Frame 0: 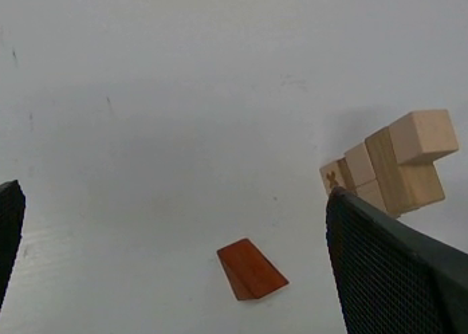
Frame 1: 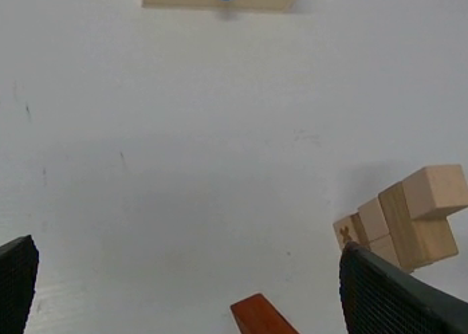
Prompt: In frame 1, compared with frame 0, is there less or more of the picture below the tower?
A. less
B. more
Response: A

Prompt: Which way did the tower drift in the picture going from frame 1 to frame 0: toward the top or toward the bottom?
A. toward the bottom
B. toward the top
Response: B

